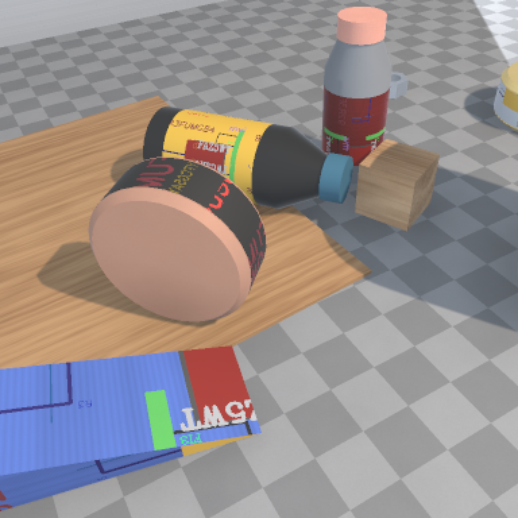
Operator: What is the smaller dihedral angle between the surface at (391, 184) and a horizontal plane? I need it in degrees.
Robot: Roughly 90 deg
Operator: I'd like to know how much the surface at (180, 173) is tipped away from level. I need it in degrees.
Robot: Roughly 9 deg
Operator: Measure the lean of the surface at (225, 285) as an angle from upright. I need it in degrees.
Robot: Roughly 0 deg
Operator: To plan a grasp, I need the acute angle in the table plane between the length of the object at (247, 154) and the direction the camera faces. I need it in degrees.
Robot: Roughly 65 deg
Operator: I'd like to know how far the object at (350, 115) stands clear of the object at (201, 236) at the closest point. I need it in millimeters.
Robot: Roughly 124mm
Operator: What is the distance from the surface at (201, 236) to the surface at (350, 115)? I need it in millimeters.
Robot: Roughly 163mm
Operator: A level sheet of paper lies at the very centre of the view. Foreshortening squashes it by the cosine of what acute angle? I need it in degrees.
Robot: Roughly 48 deg
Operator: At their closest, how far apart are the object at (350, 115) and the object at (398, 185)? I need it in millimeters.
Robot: Roughly 9mm
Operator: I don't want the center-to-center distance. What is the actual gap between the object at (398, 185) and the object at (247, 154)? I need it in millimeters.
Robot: Roughly 5mm
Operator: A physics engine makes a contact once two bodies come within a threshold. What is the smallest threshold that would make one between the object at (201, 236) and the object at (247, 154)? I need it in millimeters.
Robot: Roughly 61mm
